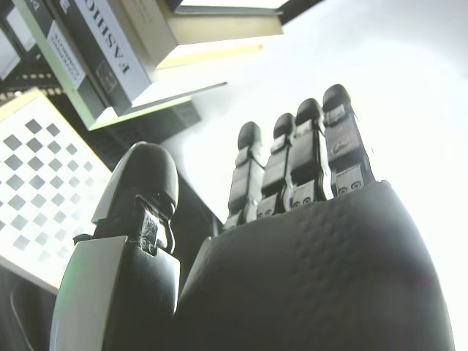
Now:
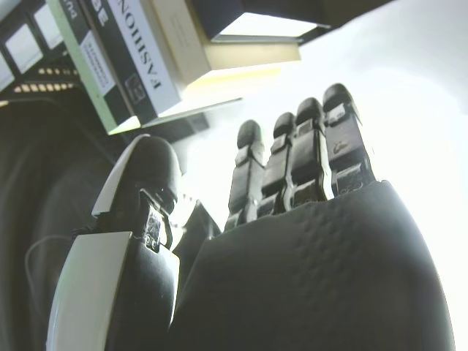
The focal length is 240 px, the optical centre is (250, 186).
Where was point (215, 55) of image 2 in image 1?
[181, 29]
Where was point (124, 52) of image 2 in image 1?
[89, 37]
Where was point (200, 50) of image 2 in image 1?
[164, 25]
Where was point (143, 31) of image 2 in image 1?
[104, 11]
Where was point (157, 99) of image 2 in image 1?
[128, 85]
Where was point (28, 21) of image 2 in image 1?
[2, 25]
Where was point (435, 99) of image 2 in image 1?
[430, 66]
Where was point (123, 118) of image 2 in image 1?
[99, 111]
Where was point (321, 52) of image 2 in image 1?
[307, 28]
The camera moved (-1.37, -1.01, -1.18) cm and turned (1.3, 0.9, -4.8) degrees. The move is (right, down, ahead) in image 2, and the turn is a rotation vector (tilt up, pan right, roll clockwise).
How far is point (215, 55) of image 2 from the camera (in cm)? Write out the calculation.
Same point in image 1: (181, 29)
Lens distortion: small
Without the rotation = (181, 29) rotated by (-1.3, -0.9, 4.8) degrees = (191, 31)
Parallax in x = 191 − 215 = -24 px
Pixels from centre = 191 − 250 = -59 px
Depth = (focal length × move right − pixels from centre × move ahead) / parallax = (240 × (-1.37) − (-59) × (-1.18)) / (-24) = (-328.8 − 69.62) / (-24) = -398.42 / (-24) = 16.6 cm
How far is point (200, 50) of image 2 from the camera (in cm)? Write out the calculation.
Same point in image 1: (164, 25)
Lens distortion: small
Without the rotation = (164, 25) rotated by (-1.3, -0.9, 4.8) degrees = (175, 25)
Parallax in x = 175 − 200 = -25 px
Pixels from centre = 175 − 250 = -75 px
Depth = (focal length × move right − pixels from centre × move ahead) / parallax = (240 × (-1.37) − (-75) × (-1.18)) / (-25) = (-328.8 − 88.5) / (-25) = -417.3 / (-25) = 16.7 cm
